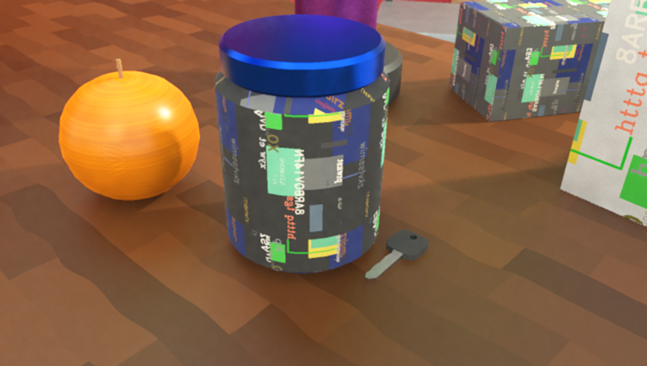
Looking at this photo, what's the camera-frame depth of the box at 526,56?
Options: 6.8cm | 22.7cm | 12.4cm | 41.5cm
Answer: 41.5cm
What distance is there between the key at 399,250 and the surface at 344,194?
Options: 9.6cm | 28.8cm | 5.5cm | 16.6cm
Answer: 5.5cm
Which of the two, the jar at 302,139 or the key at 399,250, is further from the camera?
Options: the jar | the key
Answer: the key
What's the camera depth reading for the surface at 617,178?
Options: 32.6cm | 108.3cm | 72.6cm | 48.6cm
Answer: 32.6cm
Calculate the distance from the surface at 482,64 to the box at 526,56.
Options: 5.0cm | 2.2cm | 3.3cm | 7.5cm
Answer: 3.3cm
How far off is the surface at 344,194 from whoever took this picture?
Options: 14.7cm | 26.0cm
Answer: 26.0cm
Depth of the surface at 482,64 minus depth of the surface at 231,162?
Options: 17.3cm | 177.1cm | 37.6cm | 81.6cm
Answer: 17.3cm
